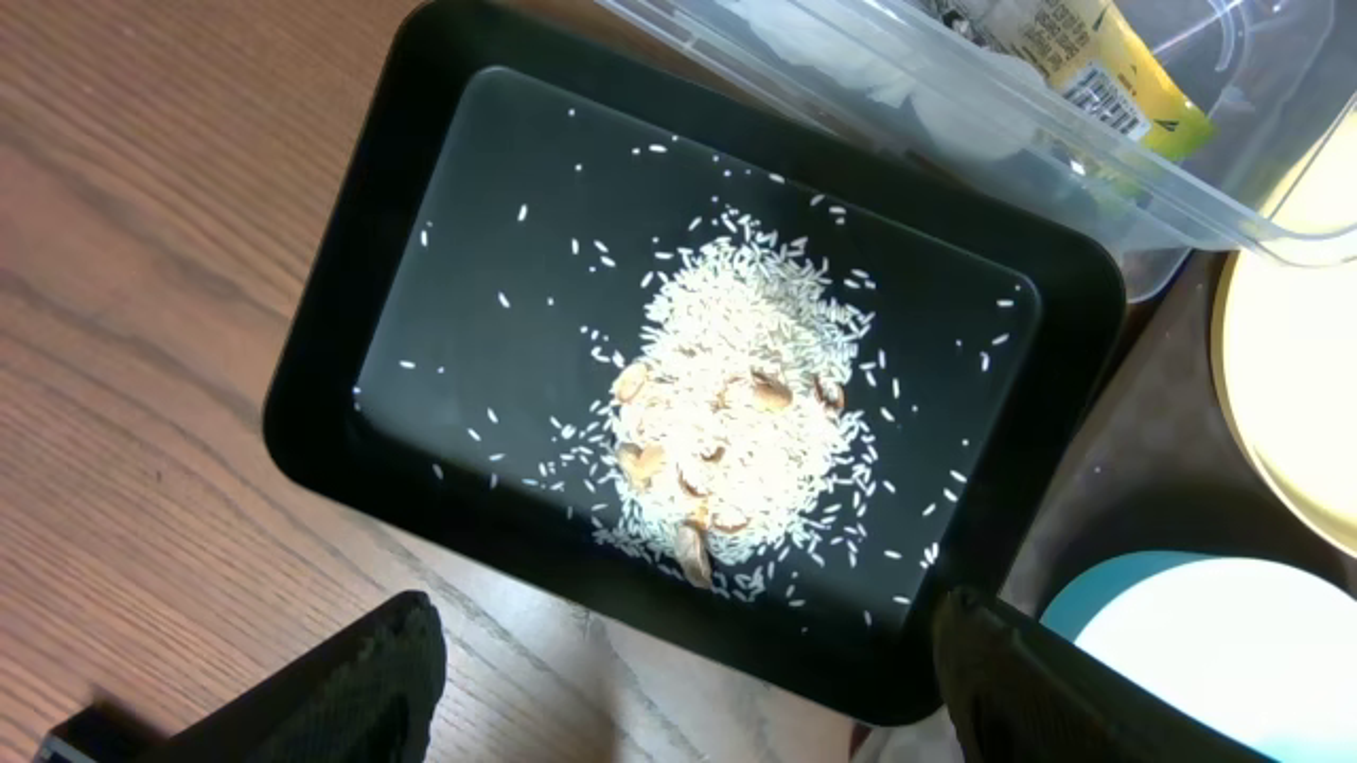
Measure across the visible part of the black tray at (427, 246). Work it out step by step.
Physical size ≈ 27.4 cm
Edge pixels: (332, 226), (1036, 503)
Apparent size = √((1036 − 332)² + (503 − 226)²) = 757 px
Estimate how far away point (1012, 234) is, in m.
0.25
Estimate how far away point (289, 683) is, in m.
0.07
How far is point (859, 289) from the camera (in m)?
0.27
